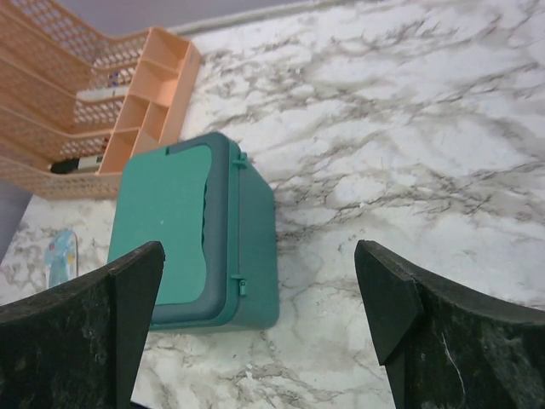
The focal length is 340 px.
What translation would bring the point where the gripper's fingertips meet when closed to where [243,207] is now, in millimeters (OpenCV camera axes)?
(-27, -17, 226)

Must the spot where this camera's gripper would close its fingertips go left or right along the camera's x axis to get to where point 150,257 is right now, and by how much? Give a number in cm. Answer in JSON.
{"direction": "left", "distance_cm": 4.2}

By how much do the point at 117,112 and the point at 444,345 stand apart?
2.345ft

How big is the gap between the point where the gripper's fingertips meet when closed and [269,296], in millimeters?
271

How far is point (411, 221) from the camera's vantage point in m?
0.41

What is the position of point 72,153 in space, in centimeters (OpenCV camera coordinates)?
(-39.6, -10.3, 65.3)

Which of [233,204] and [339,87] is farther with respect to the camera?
[339,87]

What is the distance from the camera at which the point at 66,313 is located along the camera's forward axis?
79mm

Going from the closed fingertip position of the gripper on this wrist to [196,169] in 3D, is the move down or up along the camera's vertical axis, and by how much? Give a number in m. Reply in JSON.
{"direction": "up", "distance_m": 0.058}

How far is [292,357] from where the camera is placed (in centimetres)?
40.7

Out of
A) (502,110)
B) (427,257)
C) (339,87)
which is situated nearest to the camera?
(427,257)

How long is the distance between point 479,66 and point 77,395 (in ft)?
1.84

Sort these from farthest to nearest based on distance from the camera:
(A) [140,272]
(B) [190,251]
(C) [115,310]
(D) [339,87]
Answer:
(D) [339,87] > (B) [190,251] > (A) [140,272] > (C) [115,310]

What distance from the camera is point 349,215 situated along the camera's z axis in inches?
17.64

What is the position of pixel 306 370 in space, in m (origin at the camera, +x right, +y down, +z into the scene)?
(0.038, 0.195, 0.396)

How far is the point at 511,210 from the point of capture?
14.89 inches

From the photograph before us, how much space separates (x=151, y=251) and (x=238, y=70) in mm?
582

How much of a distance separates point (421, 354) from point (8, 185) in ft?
2.96

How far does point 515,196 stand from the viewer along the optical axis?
382 mm

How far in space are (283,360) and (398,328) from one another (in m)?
0.34

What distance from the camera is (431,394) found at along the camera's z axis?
84 millimetres

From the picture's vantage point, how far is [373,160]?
465 mm

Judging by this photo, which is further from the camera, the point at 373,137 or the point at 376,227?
the point at 373,137

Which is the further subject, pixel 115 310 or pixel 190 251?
pixel 190 251

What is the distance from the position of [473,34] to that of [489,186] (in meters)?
0.24

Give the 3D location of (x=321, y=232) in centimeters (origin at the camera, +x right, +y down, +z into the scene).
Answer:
(6.4, 3.5, 45.4)

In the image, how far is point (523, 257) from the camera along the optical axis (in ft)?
1.17
